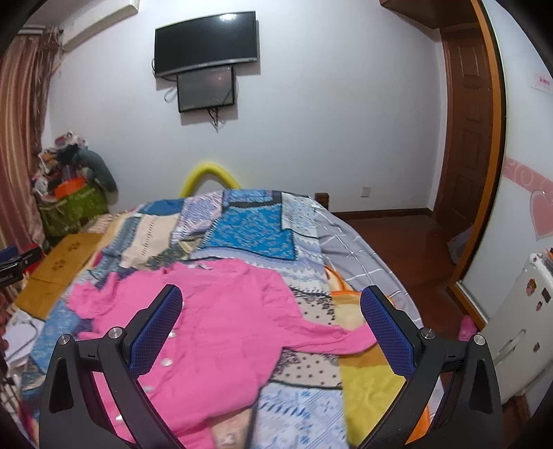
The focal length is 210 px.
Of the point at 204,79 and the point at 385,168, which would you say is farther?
the point at 385,168

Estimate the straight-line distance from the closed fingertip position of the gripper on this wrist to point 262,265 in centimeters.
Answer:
36.5

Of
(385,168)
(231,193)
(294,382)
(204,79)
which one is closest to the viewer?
(294,382)

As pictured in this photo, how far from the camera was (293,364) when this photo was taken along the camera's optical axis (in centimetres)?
27.9

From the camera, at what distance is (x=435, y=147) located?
1.52 meters

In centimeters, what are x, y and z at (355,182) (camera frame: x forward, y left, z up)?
(165.6, -71.1, 39.8)

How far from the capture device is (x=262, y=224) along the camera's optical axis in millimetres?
677

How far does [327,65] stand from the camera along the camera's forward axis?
117.0 centimetres

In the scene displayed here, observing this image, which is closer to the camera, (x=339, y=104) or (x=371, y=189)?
(x=339, y=104)

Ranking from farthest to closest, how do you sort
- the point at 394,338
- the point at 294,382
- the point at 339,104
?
the point at 339,104 > the point at 294,382 > the point at 394,338

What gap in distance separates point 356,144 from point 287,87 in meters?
0.69

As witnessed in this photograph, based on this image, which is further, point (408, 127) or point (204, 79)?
point (408, 127)

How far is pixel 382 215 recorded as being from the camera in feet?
5.95

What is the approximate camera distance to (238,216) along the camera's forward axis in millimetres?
712

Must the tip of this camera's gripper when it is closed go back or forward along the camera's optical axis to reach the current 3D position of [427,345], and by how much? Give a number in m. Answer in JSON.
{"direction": "back", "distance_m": 0.074}

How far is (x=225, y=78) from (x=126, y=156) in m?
0.97

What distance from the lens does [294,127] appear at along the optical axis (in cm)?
140.5

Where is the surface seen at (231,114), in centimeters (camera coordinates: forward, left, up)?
(132.0, 26.7, 80.2)

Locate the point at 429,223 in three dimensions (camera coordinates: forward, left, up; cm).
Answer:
(169.9, -159.1, 5.8)

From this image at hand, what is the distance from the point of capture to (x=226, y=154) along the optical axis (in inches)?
57.30

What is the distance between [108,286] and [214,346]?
29.1 centimetres

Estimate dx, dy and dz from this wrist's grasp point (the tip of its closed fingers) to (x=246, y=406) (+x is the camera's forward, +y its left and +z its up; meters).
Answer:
(0.058, 0.029, -0.174)

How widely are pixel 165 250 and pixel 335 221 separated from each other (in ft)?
1.84

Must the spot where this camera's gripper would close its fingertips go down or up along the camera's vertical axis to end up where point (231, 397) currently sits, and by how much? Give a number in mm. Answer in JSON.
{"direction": "down", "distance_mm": 162}

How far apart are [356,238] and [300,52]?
137.2 cm

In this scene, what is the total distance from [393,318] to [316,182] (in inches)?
64.49

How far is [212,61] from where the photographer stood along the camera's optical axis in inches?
41.28
